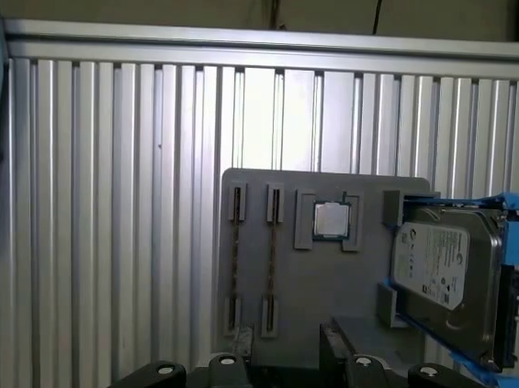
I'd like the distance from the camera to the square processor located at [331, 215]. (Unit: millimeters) The square processor located at [331, 215] sits about 347 mm away.
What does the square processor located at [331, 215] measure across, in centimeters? I'd estimate 3 cm.
